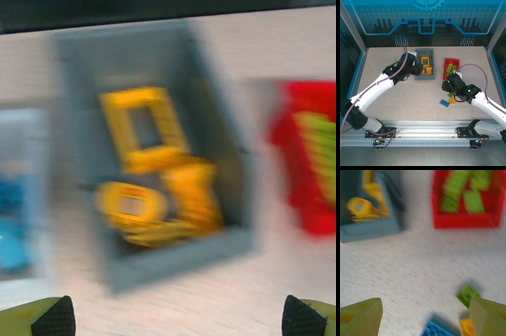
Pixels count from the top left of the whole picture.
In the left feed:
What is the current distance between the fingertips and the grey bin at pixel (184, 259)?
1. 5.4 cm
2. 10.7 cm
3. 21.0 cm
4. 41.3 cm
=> 3
